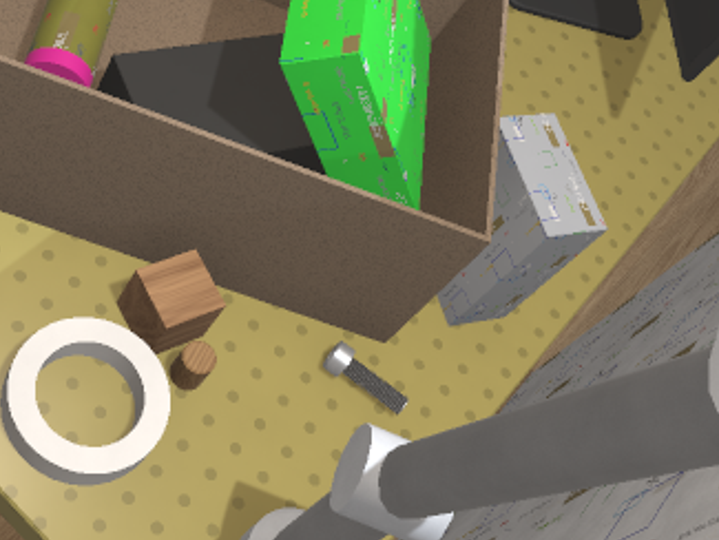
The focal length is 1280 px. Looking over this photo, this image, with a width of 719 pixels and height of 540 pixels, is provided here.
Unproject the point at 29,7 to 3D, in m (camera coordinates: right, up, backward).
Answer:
(-0.268, 0.213, -1.023)

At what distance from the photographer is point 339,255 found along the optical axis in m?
0.93

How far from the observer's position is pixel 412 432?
99.5 cm

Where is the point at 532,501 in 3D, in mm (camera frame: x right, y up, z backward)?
(188, -252, -1444)

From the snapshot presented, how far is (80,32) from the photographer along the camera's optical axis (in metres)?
0.97

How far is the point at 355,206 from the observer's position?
2.862ft

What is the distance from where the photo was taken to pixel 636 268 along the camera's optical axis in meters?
2.49

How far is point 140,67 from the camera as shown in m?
0.97

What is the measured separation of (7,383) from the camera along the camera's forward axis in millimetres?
850

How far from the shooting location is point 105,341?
893 millimetres

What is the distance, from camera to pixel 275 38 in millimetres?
1037

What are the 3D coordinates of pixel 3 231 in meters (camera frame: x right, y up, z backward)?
(-0.259, 0.028, -0.925)
